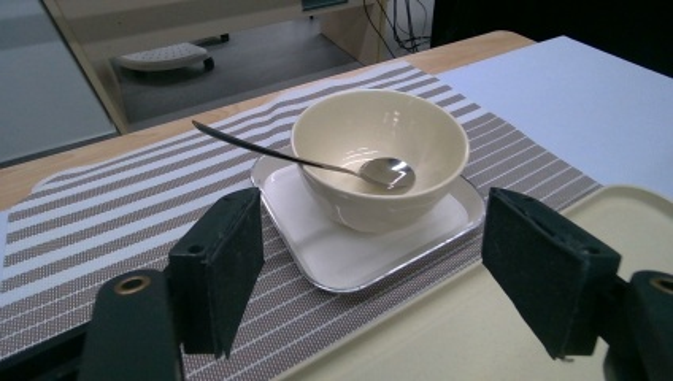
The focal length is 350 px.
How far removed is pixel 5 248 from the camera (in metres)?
0.255

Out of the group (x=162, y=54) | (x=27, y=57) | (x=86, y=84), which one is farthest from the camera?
(x=162, y=54)

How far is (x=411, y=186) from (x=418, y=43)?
1.759 m

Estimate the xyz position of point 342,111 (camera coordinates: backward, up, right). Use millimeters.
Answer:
(-275, 63, 4)

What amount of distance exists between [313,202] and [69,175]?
0.235 m

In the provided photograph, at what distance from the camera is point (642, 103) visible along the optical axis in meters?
0.391

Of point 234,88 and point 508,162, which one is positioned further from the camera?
point 234,88

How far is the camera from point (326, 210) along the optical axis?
0.799ft

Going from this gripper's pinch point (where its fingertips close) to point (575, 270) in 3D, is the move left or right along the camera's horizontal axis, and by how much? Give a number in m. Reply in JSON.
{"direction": "right", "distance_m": 0.038}

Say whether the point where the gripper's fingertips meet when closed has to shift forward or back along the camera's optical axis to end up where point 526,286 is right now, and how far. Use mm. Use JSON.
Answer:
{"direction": "back", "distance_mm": 30}

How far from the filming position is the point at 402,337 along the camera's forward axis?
0.675 feet

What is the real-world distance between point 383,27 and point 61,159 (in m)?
1.533

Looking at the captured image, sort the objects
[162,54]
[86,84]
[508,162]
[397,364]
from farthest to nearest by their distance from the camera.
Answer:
1. [162,54]
2. [86,84]
3. [508,162]
4. [397,364]

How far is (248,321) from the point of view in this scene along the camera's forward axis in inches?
8.45

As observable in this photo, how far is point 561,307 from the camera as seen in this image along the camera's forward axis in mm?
72

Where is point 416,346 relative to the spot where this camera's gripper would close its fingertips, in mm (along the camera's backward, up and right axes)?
(-88, -84, 37)

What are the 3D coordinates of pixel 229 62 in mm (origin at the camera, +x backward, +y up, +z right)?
(-1760, 656, -553)

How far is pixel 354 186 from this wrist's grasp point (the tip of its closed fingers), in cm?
17.9

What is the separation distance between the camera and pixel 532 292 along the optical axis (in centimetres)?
8.1

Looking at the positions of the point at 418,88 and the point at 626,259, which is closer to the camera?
the point at 626,259

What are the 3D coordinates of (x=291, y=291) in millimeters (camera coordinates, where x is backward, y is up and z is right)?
(-229, -67, -31)

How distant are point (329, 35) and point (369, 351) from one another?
1.990 metres

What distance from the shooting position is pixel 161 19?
3.770ft

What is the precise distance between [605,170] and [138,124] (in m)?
1.519

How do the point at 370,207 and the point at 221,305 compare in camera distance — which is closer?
the point at 221,305

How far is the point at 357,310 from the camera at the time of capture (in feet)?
0.719

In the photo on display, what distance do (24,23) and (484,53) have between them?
1.213 m
